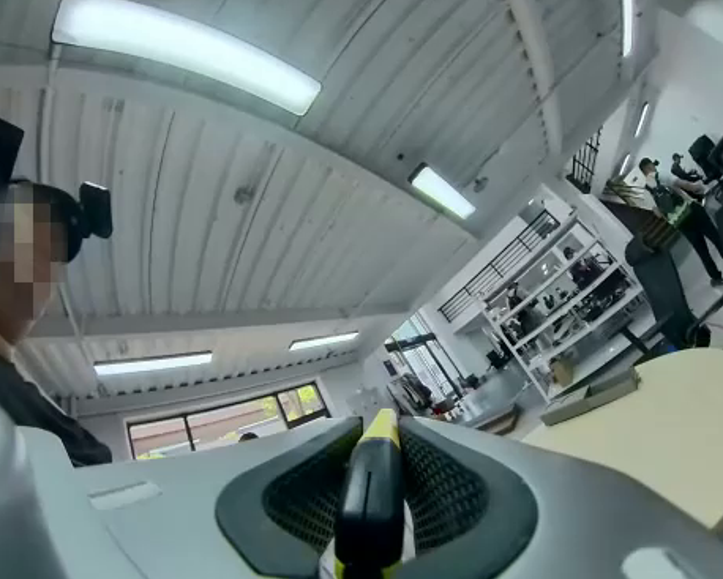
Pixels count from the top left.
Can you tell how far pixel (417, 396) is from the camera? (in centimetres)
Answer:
539.8 centimetres.
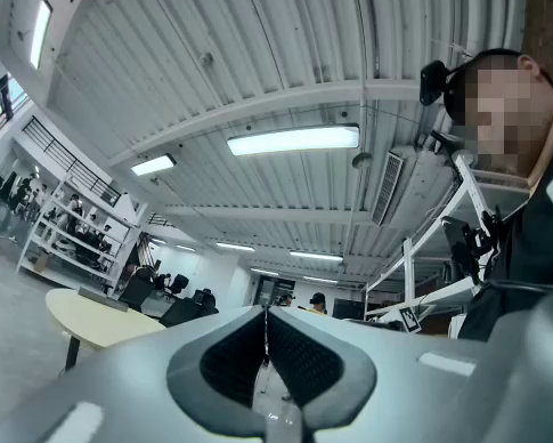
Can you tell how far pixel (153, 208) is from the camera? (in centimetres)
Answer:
403.2 centimetres.
